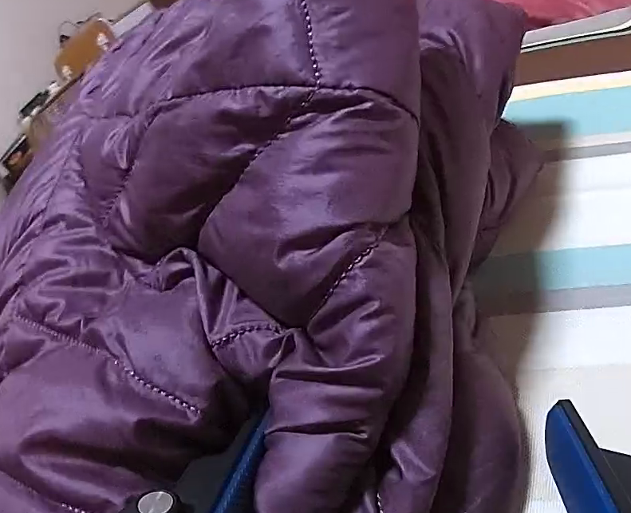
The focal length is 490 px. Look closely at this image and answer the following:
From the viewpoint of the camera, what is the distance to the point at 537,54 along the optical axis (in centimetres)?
24.4

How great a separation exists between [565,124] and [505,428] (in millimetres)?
147

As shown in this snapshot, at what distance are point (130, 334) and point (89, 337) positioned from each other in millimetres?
13

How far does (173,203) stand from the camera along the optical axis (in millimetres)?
110

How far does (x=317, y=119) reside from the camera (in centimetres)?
9.6

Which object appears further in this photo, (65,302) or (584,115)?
(584,115)

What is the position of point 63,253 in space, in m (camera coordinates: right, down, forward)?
(-0.071, -0.002, 0.125)

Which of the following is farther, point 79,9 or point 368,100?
point 79,9

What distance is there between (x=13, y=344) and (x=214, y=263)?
6.2 cm

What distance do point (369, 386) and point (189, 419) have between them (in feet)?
0.119

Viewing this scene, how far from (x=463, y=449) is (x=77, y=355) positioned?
0.089 m

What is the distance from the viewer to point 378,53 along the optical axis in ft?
0.317

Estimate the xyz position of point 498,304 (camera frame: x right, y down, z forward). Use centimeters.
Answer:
(5.8, 1.5, 14.9)

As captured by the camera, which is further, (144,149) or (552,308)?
(552,308)

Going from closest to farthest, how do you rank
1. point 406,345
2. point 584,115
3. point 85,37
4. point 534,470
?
1. point 406,345
2. point 534,470
3. point 584,115
4. point 85,37

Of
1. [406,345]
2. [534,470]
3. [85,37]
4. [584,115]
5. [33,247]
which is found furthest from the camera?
[85,37]

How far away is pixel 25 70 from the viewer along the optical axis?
73.06 inches

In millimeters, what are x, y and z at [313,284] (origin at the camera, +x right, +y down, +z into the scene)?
(0, 5, 91)

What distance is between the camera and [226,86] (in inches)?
4.14

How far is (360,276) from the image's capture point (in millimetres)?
88

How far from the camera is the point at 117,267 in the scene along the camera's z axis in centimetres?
11.9

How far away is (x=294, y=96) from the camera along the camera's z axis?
0.097 meters

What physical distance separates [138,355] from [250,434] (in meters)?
0.029
